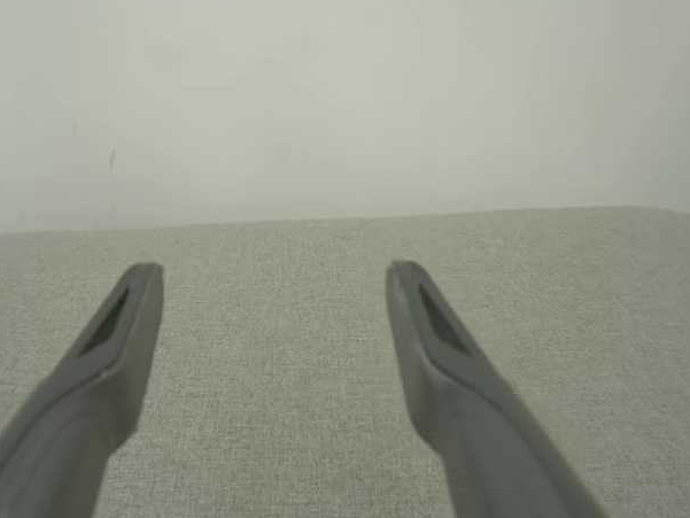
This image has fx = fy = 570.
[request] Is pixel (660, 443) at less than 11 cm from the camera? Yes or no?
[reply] no
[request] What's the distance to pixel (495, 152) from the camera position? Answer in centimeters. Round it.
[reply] about 59 cm
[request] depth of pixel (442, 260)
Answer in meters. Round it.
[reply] about 0.38 m
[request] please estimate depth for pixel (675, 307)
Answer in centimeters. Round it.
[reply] about 34 cm
